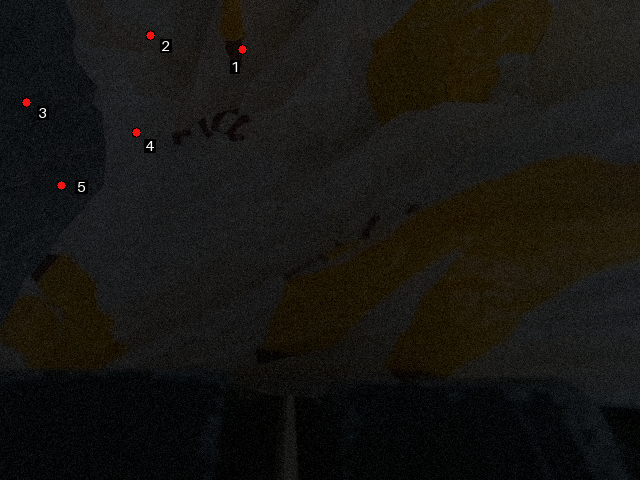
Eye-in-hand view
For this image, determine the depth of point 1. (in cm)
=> Roughly 15.4 centimetres
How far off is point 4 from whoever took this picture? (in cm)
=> Roughly 15.1 centimetres
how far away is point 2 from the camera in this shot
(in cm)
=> Roughly 15.2 centimetres
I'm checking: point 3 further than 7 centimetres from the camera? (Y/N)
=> Y
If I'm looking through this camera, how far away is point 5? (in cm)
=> Roughly 15.4 centimetres
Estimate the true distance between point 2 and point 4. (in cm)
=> Roughly 3.6 centimetres
